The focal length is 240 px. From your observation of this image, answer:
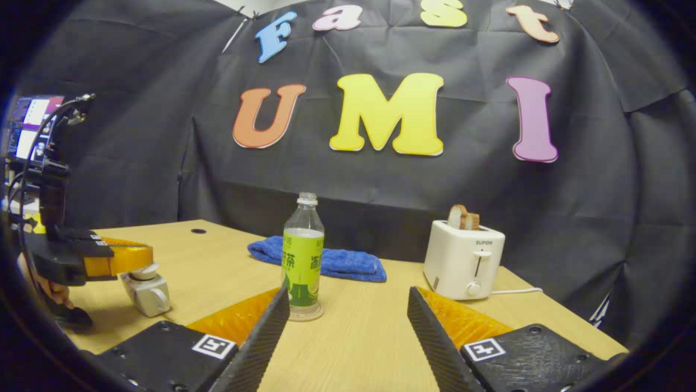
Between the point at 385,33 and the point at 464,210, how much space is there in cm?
85.5

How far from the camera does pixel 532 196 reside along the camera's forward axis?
519 millimetres

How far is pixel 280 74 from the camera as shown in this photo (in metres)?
0.897

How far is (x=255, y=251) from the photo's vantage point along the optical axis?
0.566m

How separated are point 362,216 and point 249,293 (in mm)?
425

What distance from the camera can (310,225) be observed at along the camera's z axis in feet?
1.099

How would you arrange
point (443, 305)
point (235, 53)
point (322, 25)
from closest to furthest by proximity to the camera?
point (443, 305)
point (322, 25)
point (235, 53)

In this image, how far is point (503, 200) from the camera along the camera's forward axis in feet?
1.841

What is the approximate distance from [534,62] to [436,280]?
2.859 ft

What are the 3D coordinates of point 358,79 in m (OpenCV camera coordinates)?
(0.035, -0.475, 0.764)

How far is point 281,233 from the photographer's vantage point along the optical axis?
2.657 feet

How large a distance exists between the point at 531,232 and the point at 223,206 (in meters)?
1.115

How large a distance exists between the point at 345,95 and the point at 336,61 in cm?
21.3

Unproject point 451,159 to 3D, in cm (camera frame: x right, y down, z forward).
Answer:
(29.6, -11.6, 62.6)

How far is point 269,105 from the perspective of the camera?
2.886 feet

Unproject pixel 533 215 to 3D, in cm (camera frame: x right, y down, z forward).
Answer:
(52.0, 6.8, 52.1)

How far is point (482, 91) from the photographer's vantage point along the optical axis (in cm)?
59.8

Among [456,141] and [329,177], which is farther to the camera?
[329,177]

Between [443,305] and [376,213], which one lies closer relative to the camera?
[443,305]

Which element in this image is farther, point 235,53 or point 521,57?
point 235,53

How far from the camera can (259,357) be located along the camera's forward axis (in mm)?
78

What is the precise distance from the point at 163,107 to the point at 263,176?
0.750 meters

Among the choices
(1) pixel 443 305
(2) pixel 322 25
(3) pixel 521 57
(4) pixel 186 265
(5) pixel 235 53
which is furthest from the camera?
(5) pixel 235 53
